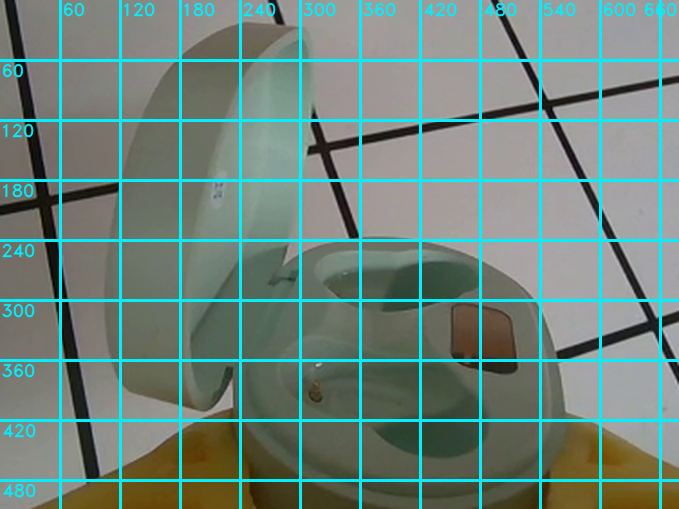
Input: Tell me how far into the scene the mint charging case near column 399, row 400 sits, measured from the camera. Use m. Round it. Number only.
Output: 0.09
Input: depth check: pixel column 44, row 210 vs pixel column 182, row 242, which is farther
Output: pixel column 44, row 210
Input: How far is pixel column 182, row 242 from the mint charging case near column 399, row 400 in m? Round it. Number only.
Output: 0.03
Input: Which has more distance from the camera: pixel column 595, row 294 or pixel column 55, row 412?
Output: pixel column 595, row 294
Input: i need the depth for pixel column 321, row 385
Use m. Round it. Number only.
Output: 0.09
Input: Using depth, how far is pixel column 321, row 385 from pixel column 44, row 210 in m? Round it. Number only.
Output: 0.19
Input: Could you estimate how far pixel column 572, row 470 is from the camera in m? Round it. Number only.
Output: 0.08
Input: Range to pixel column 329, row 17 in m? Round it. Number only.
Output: 0.29
